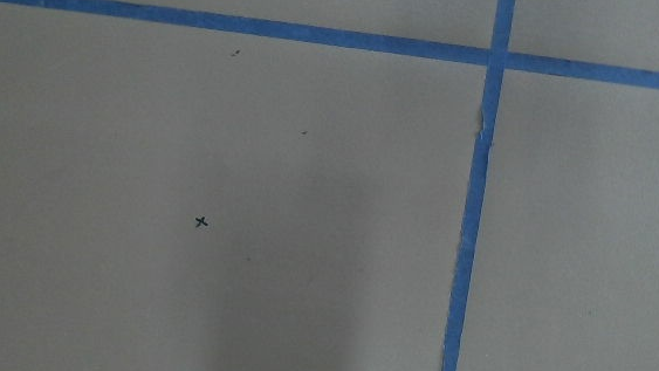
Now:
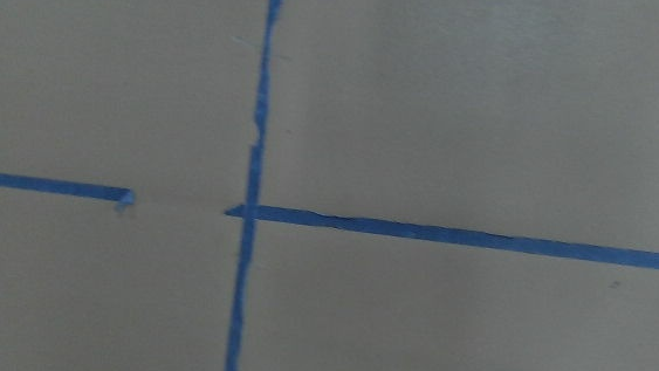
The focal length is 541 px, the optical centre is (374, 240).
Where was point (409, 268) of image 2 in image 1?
[40, 40]
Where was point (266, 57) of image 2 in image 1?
out of view
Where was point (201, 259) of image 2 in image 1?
out of view
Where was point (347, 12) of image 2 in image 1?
out of view
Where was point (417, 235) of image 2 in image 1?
[49, 5]
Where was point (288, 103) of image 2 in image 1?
out of view
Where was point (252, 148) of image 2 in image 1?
out of view
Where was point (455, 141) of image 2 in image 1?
out of view
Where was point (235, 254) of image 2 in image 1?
out of view
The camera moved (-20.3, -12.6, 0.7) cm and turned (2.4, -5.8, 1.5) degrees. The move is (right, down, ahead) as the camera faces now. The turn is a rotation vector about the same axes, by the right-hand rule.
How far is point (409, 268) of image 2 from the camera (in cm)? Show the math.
Match in image 1: (40, 40)
Lens distortion: small
Corrected for the turn = (40, 40) rotated by (-2.4, 5.8, -1.5) degrees = (111, 83)
Parallax in x = 111 - 409 = -298 px
Pixels from centre = 111 - 374 = -263 px
Depth = (focal length · move right - pixels from centre · move ahead) / parallax = (541 · (-20.3) - (-263) · 0.7) / (-298) = (-10982.3 - (-184.1)) / (-298) = -10798.2 / (-298) = 36.2 cm
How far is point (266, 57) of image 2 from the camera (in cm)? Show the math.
Match in image 1: out of view, so can't triangulate
Depth by eye ≈ 37.6 cm
